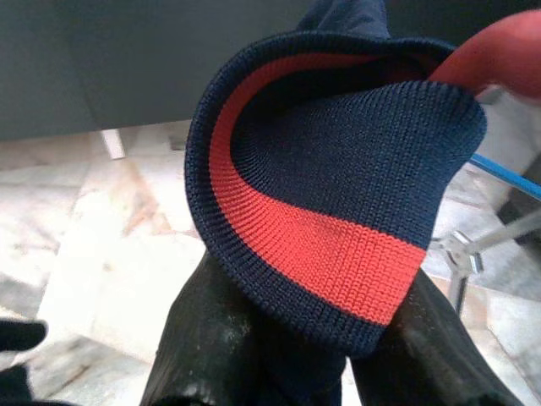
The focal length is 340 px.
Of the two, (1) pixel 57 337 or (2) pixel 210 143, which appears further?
(1) pixel 57 337

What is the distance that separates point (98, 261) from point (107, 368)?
231 mm

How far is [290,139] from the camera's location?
0.234ft

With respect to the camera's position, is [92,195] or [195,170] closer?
[195,170]

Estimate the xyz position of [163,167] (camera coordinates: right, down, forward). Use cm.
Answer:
(-28.5, -9.9, 91.7)

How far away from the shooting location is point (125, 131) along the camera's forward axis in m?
0.961

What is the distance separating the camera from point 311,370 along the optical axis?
2.85 inches

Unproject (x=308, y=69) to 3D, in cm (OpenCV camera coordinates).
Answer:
(0.8, -2.7, 6.7)

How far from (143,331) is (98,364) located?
9.5cm

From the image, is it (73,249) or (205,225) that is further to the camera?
(73,249)

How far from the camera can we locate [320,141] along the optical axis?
0.221ft

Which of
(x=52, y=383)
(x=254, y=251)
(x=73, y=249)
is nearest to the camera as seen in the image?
(x=254, y=251)

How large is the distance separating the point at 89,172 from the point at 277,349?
94.8cm

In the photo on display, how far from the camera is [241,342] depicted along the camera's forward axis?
0.186 feet

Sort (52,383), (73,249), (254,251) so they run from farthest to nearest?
(73,249) > (52,383) > (254,251)

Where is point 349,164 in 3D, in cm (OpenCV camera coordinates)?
(1.5, -0.7, 6.2)

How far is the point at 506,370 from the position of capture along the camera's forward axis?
76.4cm

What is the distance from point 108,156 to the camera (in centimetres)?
91.6

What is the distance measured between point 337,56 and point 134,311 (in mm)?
762

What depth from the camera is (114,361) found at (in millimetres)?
659

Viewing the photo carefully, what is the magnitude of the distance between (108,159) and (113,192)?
10.9 centimetres

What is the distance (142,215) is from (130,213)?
29 mm

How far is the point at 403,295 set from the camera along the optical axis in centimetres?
5.9
